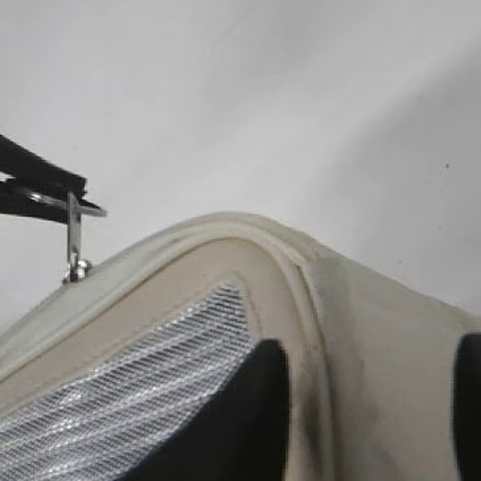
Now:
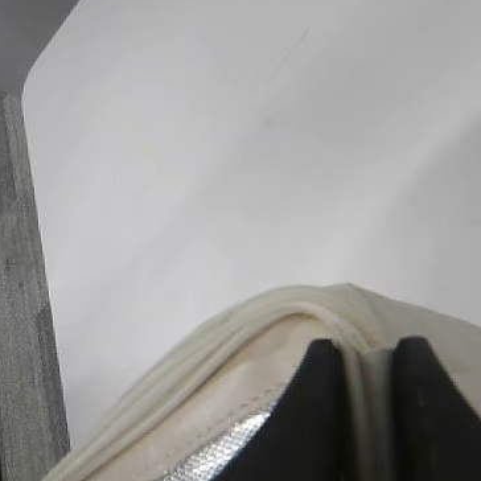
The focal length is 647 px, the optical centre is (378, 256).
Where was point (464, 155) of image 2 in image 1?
[407, 143]
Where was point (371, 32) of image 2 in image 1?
[338, 26]
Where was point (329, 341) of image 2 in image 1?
on the gripper
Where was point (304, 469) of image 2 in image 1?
on the gripper
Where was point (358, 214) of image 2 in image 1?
[309, 187]
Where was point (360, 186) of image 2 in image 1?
[313, 163]
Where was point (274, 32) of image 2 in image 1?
[249, 15]
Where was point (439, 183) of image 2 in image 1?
[383, 165]
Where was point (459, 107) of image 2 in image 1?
[407, 102]
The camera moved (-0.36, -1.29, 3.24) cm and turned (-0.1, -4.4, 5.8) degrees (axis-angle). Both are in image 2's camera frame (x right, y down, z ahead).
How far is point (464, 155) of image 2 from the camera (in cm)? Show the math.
In image 1: (407, 143)
Lens distortion: small
Without the rotation = (407, 143) rotated by (0.1, 4.4, -5.8) degrees = (445, 136)
Shift in x = 445 - 464 = -19 px
Pixels from centre = 445 - 378 = 67 px
Depth = (focal length * move right - pixels from centre * move ahead) / shift = (647 * (-0.36) - 67 * 3.24) / (-19) = (-232.92 - 217.08) / (-19) = -450 / (-19) = 23.7 cm
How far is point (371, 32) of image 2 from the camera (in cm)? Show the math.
In image 1: (338, 26)
Lens distortion: small
Without the rotation = (338, 26) rotated by (0.1, 4.4, -5.8) degrees = (365, 28)
Shift in x = 365 - 371 = -6 px, too small to triangulate
Estimated depth: about 29.0 cm
